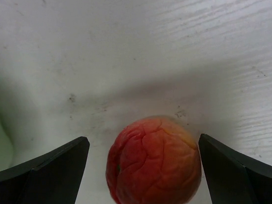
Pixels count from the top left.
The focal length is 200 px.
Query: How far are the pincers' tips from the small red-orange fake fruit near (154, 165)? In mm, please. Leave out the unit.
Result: 35
